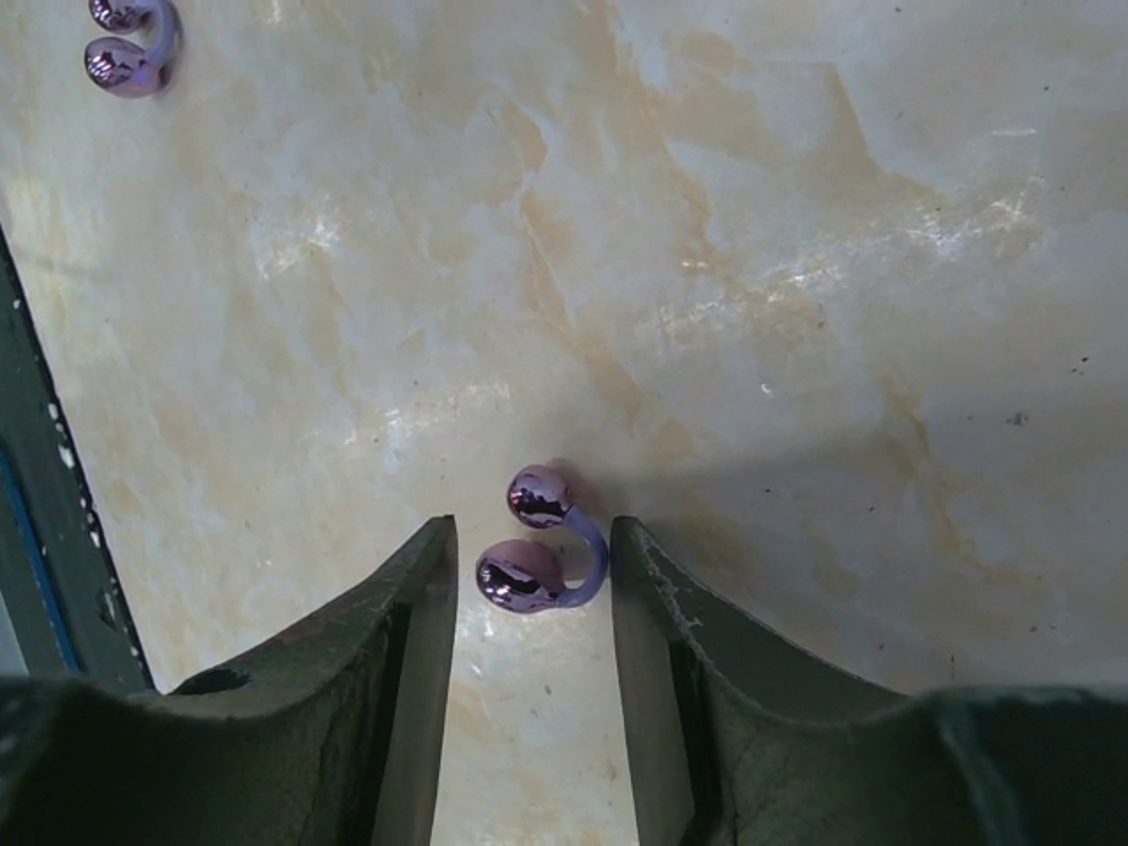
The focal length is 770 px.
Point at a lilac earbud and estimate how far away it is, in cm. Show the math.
Pixel: (127, 69)
Endpoints: (87, 49), (175, 49)
Size in pixels = 175 − 87 = 88 px
True size ≈ 2.2 cm
Distance from the camera = focal length × true size / size in pixels = 770 × 2.2 / 88 = 19.3 cm
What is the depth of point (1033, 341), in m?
0.104
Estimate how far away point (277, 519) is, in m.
0.226
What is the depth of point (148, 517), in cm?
27.5
